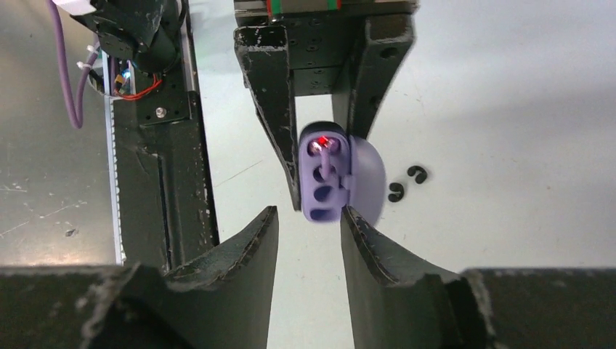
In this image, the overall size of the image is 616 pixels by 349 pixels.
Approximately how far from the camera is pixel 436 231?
416 millimetres

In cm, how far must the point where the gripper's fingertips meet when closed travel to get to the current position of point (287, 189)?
27.8

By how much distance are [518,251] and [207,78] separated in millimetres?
492

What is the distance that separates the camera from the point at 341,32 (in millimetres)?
137

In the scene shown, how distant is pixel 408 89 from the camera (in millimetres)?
450

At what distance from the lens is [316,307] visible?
401 mm

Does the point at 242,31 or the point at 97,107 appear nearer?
the point at 242,31

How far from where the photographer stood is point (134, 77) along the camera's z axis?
0.446m

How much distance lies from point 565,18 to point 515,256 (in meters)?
0.368

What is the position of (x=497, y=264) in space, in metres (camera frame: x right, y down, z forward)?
(0.246, 0.117, 0.409)

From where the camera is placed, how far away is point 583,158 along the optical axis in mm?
433

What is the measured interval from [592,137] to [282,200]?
1.465 feet

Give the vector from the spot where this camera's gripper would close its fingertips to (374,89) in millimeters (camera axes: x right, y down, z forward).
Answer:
(32, -60, 5)

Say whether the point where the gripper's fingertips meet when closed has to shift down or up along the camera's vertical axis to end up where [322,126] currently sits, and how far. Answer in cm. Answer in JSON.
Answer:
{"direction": "up", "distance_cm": 4.4}

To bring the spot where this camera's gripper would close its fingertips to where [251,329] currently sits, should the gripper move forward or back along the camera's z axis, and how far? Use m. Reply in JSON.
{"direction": "back", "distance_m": 0.069}

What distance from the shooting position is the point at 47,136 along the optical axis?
436mm

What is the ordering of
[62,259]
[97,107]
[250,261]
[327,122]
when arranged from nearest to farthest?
[250,261]
[327,122]
[62,259]
[97,107]

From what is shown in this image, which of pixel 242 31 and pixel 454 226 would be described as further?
pixel 454 226

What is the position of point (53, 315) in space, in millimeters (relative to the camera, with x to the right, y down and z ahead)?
(-26, 14, 31)

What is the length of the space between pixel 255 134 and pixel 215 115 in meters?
0.064

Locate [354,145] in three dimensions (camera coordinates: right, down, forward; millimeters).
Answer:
(24, -16, 167)

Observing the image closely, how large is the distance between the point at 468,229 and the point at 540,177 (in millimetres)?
127

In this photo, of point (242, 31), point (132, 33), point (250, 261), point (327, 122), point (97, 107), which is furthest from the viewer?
point (97, 107)

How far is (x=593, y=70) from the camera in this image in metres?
0.455

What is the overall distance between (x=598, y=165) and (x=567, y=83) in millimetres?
125

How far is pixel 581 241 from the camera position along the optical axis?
1.357ft
